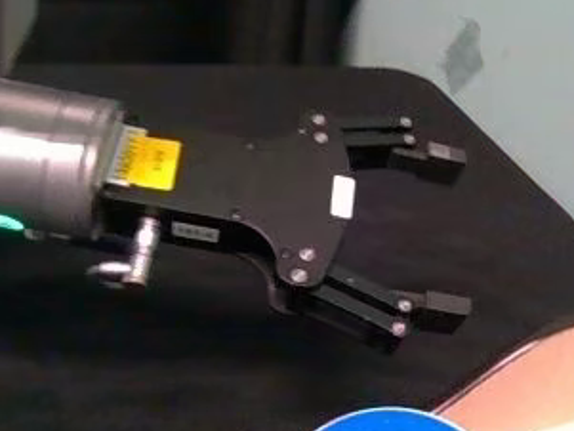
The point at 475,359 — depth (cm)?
43.5
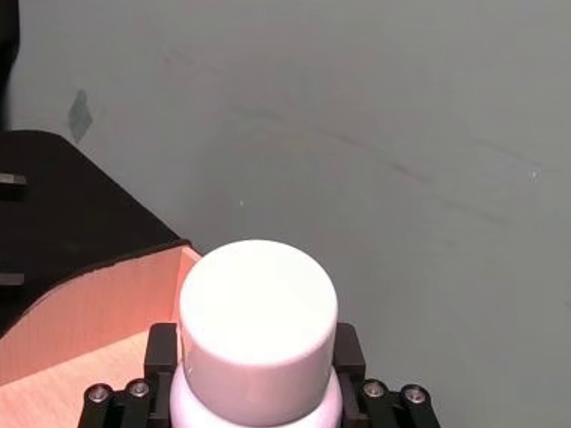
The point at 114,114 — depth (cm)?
70.7
